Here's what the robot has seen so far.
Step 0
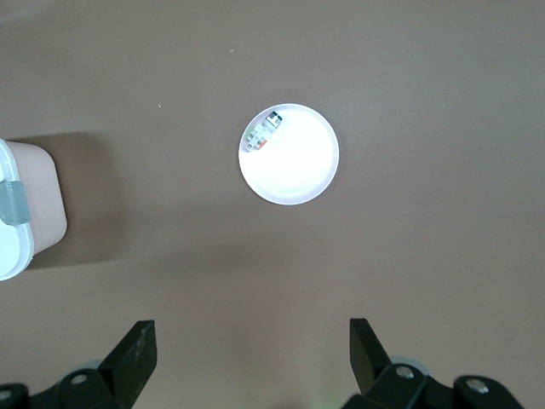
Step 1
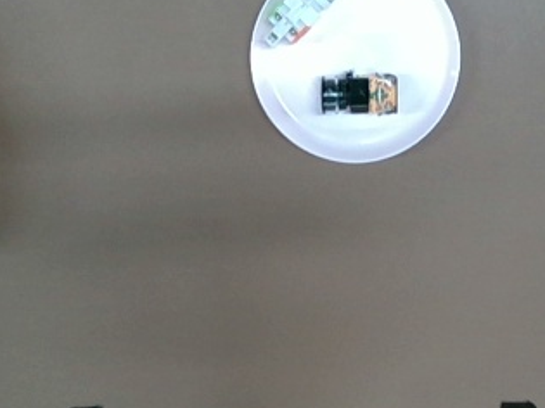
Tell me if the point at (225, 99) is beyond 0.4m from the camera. yes
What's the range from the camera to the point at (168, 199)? around 0.655m
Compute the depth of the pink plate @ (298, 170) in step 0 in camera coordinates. around 0.621m
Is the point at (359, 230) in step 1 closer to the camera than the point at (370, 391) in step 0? no
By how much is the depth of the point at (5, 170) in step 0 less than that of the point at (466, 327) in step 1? 0.162m
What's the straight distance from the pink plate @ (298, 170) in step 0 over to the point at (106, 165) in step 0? around 0.369m
